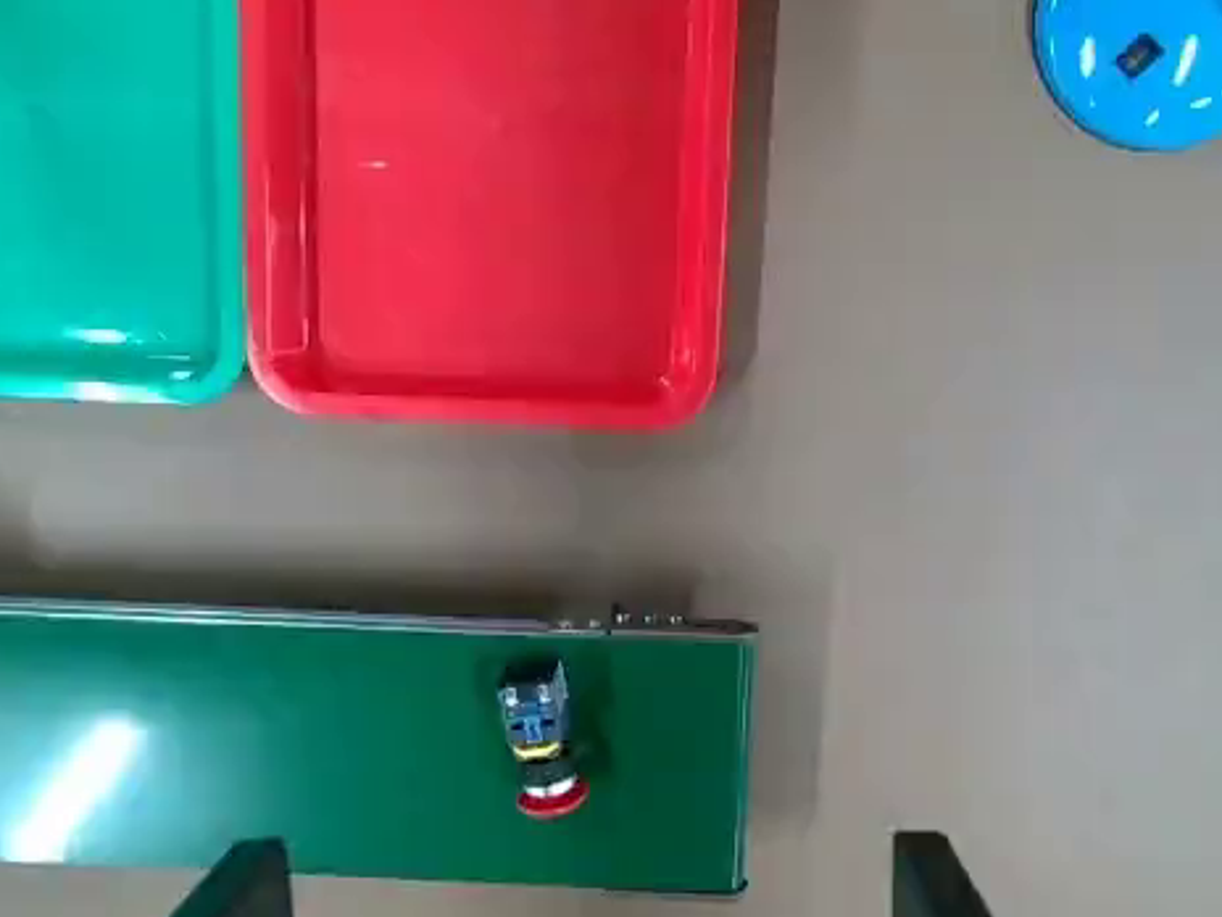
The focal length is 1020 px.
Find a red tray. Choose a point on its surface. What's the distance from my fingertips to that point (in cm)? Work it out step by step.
Where the fingertips would meet: pixel (600, 839), depth ≈ 15.6 cm
Red tray: pixel (491, 27), depth ≈ 56.3 cm
Forward = object depth - fingertip depth = 56.3 - 15.6 = 40.7 cm
Right of the fingertips ≈ -8.3 cm
Down from the fingertips ≈ -30.6 cm
Distance = √(forward² + right² + down²) = √(40.7² + (-8.3)² + (-30.6)²) = 51.6 cm
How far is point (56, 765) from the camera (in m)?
0.573
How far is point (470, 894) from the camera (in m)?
0.659
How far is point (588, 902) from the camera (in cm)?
65.8
